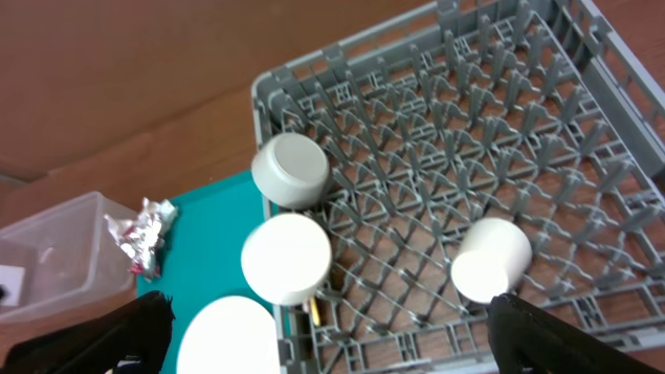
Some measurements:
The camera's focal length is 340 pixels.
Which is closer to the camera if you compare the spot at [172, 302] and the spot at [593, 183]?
The spot at [593, 183]
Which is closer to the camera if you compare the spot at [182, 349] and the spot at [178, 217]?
The spot at [182, 349]
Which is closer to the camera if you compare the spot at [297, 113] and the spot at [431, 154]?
The spot at [431, 154]
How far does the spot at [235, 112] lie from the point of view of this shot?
Approximately 72.2 cm
